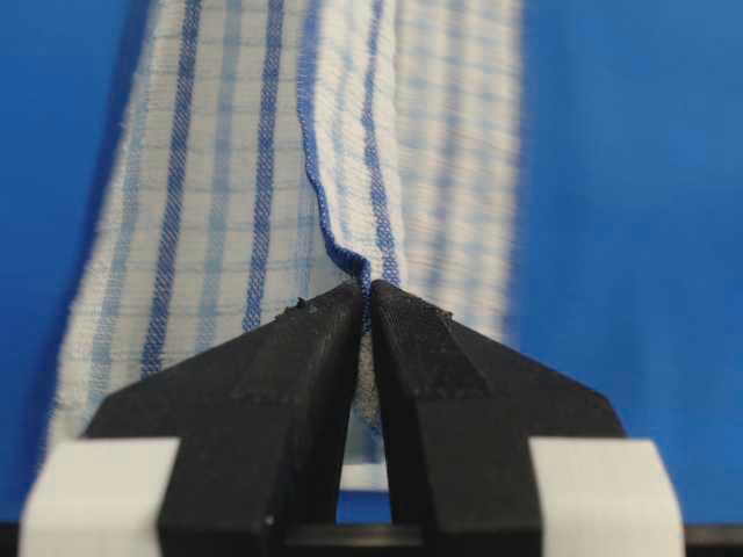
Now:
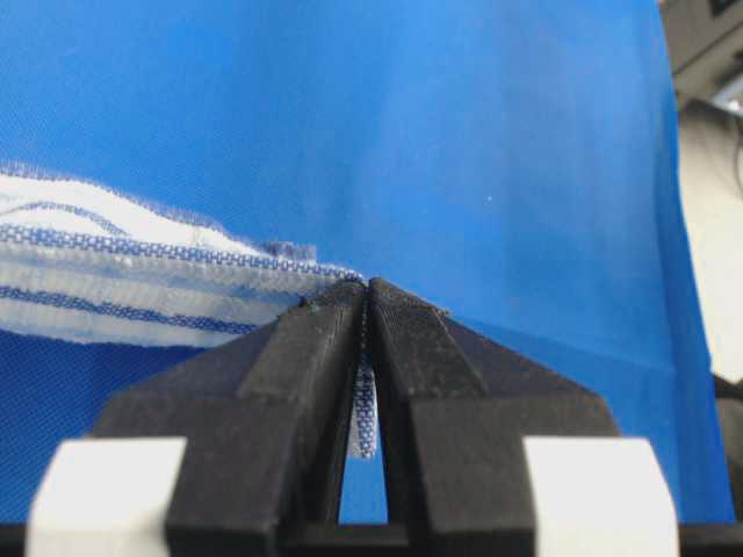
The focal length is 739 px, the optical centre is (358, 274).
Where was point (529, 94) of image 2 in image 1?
out of view
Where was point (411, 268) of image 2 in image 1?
out of view
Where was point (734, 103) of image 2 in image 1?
out of view
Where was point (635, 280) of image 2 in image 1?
out of view
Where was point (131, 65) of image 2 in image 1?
out of view
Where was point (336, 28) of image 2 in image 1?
out of view
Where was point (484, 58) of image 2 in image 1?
out of view
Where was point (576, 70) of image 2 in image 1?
out of view
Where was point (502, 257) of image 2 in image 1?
out of view
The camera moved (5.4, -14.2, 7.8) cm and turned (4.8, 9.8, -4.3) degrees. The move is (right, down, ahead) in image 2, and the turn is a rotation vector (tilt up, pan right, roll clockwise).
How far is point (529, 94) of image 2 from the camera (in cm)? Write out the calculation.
In image 1: out of view, so can't triangulate
Estimated depth ≈ 37.8 cm
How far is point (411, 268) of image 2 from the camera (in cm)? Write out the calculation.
In image 1: out of view, so can't triangulate
Estimated depth ≈ 30.5 cm
